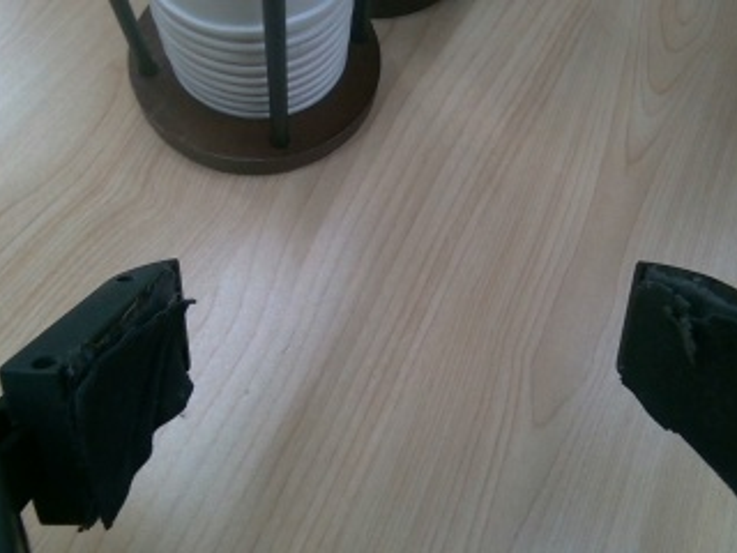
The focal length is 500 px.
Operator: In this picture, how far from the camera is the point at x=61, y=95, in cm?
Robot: That's 20.6 cm.
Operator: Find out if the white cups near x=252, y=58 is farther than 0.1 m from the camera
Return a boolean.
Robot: true
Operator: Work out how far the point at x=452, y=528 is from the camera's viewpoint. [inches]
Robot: Looks like 6.6 in.
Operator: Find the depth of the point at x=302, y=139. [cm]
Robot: About 19.9 cm.
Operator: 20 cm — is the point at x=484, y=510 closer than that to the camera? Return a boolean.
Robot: true
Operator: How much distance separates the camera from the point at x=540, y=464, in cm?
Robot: Roughly 17.8 cm from the viewpoint.
